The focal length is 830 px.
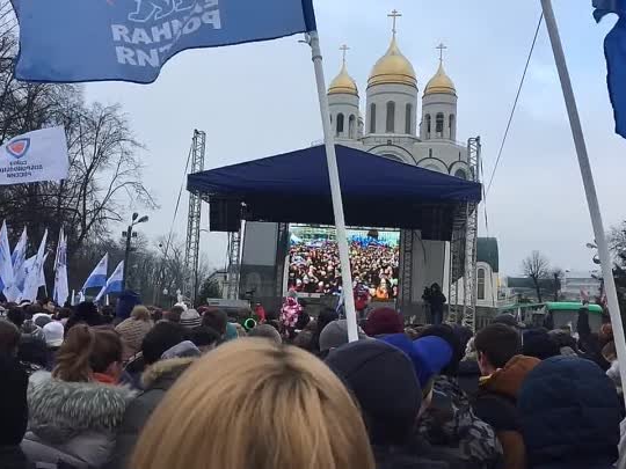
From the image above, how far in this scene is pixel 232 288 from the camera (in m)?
28.0

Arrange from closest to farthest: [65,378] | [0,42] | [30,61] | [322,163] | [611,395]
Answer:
1. [611,395]
2. [65,378]
3. [30,61]
4. [322,163]
5. [0,42]

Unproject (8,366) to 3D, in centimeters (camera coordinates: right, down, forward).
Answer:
(-80, 35, 217)

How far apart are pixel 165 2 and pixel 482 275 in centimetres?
7546

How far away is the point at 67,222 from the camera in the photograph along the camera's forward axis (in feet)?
123

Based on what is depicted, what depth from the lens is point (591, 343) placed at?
33.5 feet

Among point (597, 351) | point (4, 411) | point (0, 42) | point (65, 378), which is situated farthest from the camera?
point (0, 42)

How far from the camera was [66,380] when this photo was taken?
12.1ft

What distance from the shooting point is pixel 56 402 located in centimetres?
319

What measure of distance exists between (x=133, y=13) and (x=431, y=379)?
3.00 meters

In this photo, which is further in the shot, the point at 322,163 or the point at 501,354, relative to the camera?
the point at 322,163

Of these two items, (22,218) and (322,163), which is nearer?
(322,163)

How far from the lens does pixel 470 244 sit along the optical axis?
28.0m

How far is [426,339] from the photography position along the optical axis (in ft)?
13.2

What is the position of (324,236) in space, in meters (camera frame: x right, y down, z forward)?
(0.41, 0.09, 31.26)

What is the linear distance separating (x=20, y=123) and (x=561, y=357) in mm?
32963

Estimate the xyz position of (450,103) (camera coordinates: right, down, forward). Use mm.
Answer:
(9958, -9498, 60270)

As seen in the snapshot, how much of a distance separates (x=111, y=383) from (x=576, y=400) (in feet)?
7.02

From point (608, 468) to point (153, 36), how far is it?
11.5ft

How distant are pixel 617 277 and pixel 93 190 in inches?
906

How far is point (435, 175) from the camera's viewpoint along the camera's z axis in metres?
18.9

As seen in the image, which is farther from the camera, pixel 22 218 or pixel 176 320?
pixel 22 218

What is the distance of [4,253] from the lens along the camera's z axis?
17317 mm
